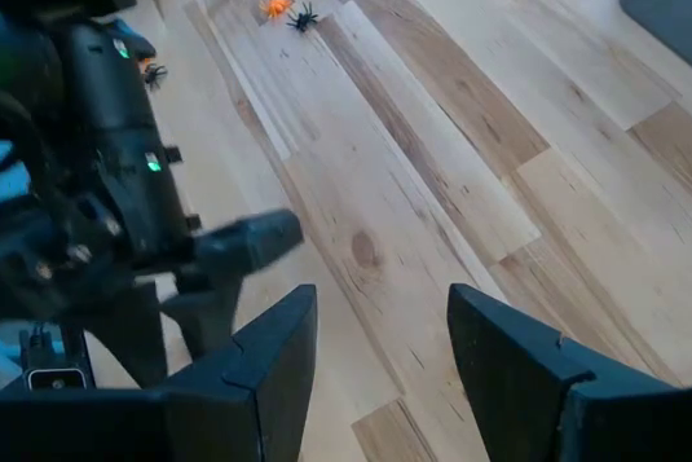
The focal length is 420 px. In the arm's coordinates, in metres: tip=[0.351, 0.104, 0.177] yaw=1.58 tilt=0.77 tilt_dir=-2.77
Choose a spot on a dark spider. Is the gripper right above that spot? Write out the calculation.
Dark spider: pixel (308, 17)
Spot straight below the gripper: (458, 348)
Offset right in the image ≈ -0.113 m
Offset up in the image ≈ 0.310 m
Image right, in the arm's axes = (cos(yaw), sin(yaw)) = (cos(1.58), sin(1.58)) = (-0.009, 1.000)
Image up, in the arm's axes = (-sin(yaw), cos(yaw)) = (-1.000, -0.009)
Move = offset right × image right + offset up × image up = -0.113 × (-0.009, 1.000) + 0.310 × (-1.000, -0.009) = (-0.309, -0.116) m
Target = tip + move = (0.351, 0.104) + (-0.309, -0.116) = (0.042, -0.012) m
Length of the move = √((-0.309)² + (-0.116)²) = 0.330 m
Lined up (within 0.02 m)? 0.330 ≥ 0.02, so no
